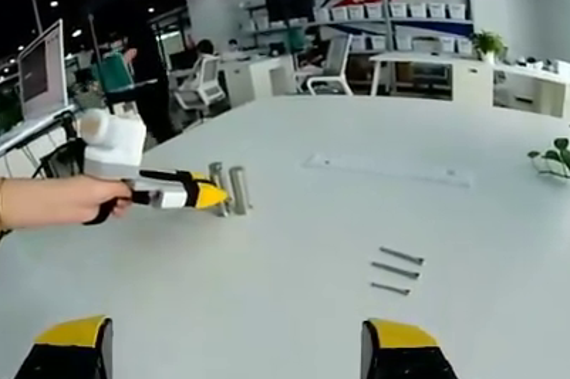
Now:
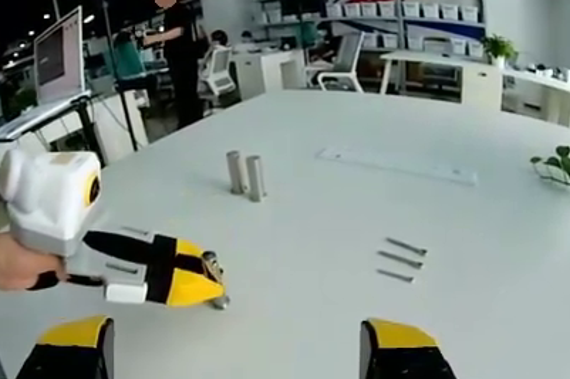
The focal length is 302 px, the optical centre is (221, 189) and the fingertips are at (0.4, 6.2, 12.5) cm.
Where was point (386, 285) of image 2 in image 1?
[381, 298]
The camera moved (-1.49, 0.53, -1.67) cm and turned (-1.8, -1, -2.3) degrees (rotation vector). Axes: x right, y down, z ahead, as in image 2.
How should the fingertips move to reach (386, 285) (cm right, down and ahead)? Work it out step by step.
Same point in image 1: (381, 298)
Lens distortion: too large to triangulate
Estimated depth ≈ 25.1 cm
Right of the camera ≈ 15.9 cm
Down from the camera ≈ 9.3 cm
Offset = (right, down, depth) − fingertips = (15.9, 9.3, 25.1) − (0.4, 6.2, 12.5) = (15.5, 3.1, 12.6) cm
Is that point where the fingertips would close? no
